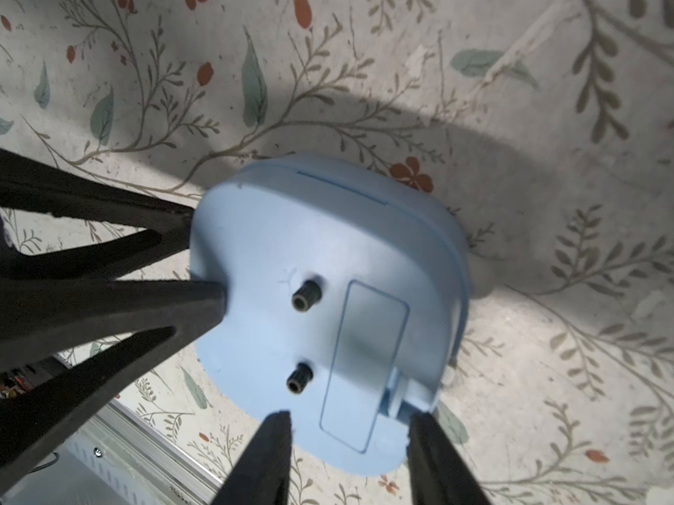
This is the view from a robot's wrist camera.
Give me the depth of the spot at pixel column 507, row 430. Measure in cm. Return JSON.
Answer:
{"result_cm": 13.7}
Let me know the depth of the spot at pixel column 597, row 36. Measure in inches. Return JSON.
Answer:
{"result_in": 3.3}
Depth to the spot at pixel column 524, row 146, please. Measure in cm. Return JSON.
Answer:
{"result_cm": 9.9}
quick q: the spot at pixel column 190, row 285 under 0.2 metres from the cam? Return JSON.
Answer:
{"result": true}
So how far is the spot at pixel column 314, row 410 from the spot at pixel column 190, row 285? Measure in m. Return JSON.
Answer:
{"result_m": 0.055}
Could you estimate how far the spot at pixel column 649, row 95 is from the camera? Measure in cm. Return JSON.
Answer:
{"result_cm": 8.2}
